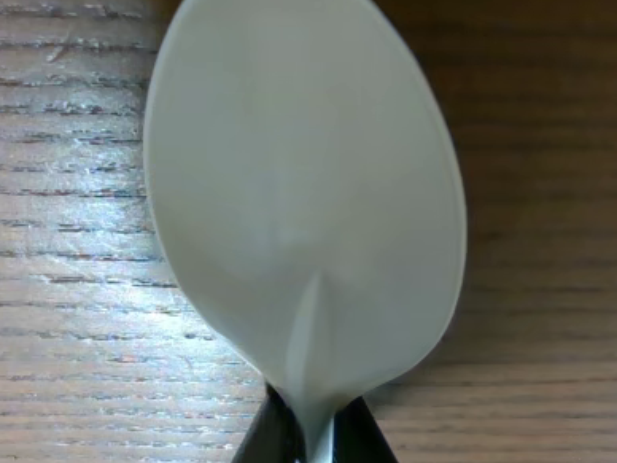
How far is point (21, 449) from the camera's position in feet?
0.343

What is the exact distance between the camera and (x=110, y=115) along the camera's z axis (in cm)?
6.5

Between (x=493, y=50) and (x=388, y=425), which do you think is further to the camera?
(x=388, y=425)

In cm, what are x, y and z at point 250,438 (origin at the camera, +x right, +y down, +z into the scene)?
(-0.8, 2.9, 7.3)

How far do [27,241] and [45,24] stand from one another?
32mm

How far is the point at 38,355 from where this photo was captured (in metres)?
0.089

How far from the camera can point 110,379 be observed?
0.304ft

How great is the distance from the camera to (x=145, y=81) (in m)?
0.062

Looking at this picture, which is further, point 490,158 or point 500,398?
point 500,398

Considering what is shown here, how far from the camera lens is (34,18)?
0.193 ft

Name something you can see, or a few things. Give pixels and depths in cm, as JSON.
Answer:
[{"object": "white spoon", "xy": [304, 183], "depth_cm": 6.7}]

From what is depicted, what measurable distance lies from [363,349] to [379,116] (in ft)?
0.121

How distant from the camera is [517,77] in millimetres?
63

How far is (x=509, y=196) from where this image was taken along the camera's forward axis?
2.84 inches

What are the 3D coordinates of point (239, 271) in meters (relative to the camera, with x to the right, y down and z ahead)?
(-0.010, 0.006, 0.074)

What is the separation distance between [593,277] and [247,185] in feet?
0.182
